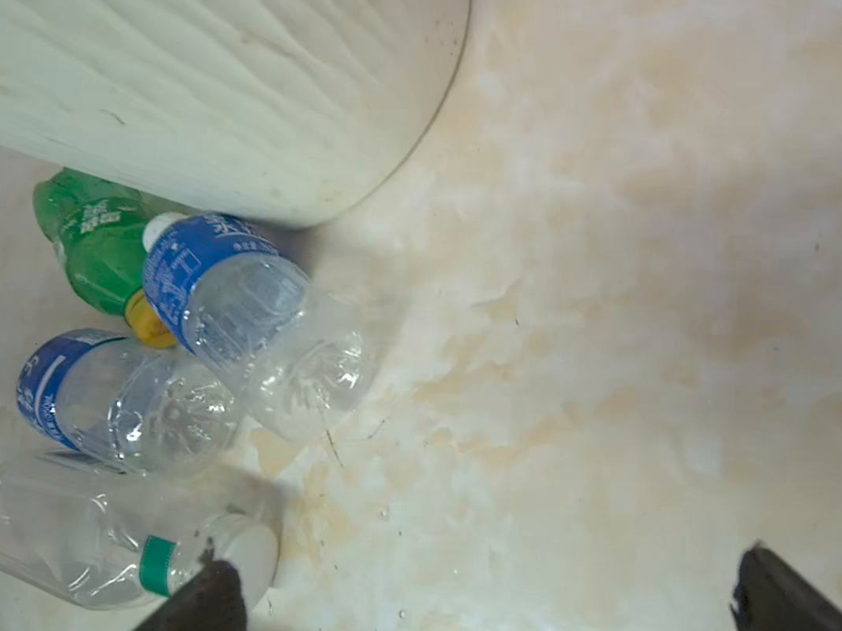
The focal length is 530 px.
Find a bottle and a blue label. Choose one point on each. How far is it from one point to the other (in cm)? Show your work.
Bottle: at (129, 403), depth ~ 26.3 cm
Blue label: at (46, 367), depth ~ 29.0 cm
Offset in the image plane ~ 6.6 cm
Depth offset = 29.0 - 26.3 = 2.7 cm
Total distance = sqrt(offset in the image plane**2 + depth offset**2) = sqrt(6.6**2 + 2.7**2) = 7.1 cm
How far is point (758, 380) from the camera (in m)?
0.188
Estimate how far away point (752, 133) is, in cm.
20.7
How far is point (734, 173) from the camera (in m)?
0.207
